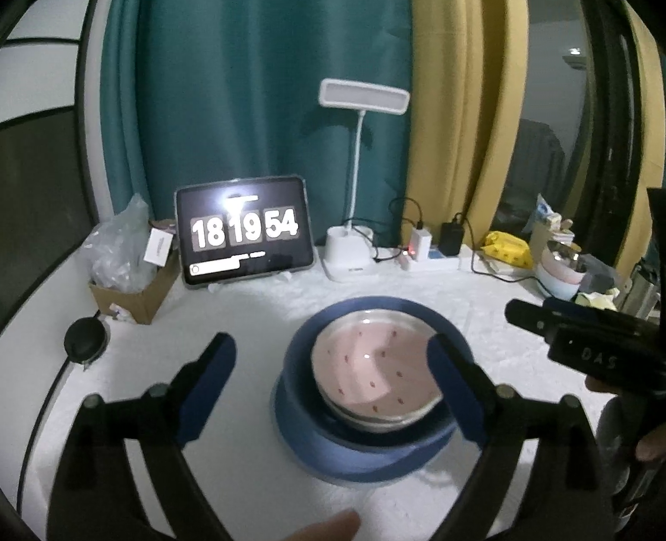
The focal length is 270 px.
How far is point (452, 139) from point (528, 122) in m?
0.73

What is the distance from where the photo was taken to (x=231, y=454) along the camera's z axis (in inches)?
8.19

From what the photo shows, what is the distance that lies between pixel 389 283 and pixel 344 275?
0.281 ft

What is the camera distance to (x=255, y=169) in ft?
1.64

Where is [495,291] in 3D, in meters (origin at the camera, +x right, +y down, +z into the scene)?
(0.337, 0.045, 0.476)

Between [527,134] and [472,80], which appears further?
[527,134]

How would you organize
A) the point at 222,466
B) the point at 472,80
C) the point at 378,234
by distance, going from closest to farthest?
the point at 222,466 < the point at 472,80 < the point at 378,234

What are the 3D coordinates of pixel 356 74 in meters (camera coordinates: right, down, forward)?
(0.045, -0.365, 0.395)

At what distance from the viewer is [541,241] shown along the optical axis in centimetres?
52.4

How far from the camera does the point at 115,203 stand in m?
0.38

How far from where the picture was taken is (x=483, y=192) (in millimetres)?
503

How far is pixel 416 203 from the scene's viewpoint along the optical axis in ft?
1.80

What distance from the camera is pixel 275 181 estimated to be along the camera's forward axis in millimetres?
471

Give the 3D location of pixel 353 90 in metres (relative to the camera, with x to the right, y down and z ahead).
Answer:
(0.034, -0.281, 0.347)

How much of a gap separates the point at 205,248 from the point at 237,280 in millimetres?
83

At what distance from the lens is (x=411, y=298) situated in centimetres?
45.7

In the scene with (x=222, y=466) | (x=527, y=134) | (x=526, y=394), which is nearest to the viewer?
(x=222, y=466)

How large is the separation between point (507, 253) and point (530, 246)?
147mm

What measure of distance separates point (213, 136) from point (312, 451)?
1.698ft

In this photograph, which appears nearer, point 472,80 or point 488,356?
point 488,356

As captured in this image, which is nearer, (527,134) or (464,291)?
(464,291)

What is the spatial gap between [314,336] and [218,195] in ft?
1.08

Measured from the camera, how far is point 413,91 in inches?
16.75
